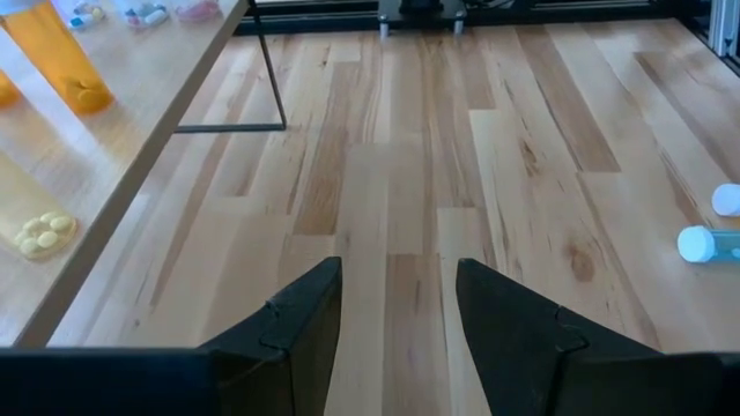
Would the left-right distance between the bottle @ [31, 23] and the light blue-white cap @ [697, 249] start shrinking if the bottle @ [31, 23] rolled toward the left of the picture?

No.

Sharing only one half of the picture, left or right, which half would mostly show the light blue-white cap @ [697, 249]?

Right.

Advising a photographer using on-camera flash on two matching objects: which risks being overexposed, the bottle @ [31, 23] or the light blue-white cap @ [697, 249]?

The bottle.

